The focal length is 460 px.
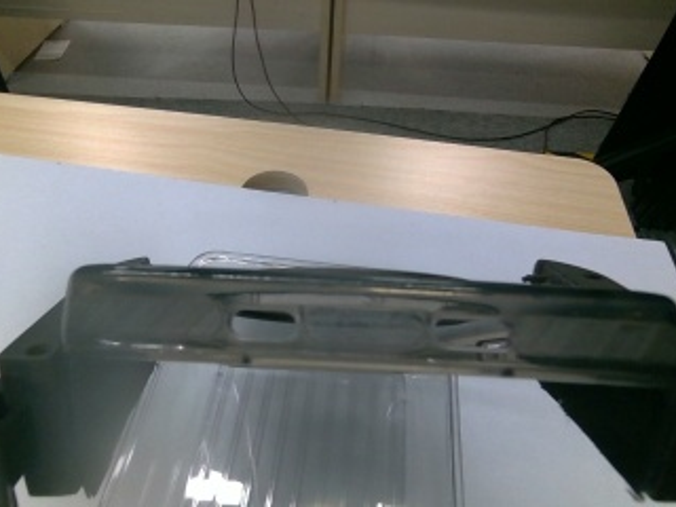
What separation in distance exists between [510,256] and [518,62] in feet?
5.57

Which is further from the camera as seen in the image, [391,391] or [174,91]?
[174,91]

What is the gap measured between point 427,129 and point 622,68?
80.8 cm

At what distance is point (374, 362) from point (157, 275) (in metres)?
0.04

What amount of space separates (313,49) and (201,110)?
1.507ft

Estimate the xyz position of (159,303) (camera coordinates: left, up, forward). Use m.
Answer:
(0.027, -0.008, 0.068)

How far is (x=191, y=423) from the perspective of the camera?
0.21 m

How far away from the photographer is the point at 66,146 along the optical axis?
0.35 meters

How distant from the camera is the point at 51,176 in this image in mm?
300

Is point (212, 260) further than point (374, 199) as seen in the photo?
No

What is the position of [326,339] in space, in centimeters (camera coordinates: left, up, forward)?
(0.2, -1.3, 6.9)

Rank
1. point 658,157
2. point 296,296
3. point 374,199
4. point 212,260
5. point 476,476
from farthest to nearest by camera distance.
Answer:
point 658,157 > point 374,199 > point 212,260 > point 476,476 > point 296,296

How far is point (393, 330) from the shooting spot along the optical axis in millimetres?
70

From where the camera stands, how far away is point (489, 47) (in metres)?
1.78

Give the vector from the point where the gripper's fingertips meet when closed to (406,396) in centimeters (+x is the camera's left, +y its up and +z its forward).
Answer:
(-3.3, -6.1, 10.8)

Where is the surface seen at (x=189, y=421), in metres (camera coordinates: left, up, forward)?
(0.069, -0.078, 0.206)

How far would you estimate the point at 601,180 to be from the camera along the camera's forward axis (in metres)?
0.36

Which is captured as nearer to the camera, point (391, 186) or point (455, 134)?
point (391, 186)

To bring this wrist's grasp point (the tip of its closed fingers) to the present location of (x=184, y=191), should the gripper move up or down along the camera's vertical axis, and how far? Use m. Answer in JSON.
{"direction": "up", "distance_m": 0.048}

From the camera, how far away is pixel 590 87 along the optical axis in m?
1.65

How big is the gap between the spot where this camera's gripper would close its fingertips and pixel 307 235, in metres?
0.17

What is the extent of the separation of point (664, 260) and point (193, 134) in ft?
1.11

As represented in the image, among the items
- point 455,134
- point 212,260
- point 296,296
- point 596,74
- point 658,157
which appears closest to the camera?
point 296,296

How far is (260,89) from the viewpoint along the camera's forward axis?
1.55 meters

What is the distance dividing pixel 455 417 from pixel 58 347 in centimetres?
19.0

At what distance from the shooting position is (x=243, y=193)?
29.9 cm

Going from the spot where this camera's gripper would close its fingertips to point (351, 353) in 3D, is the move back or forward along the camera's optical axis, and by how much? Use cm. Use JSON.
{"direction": "back", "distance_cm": 4.3}
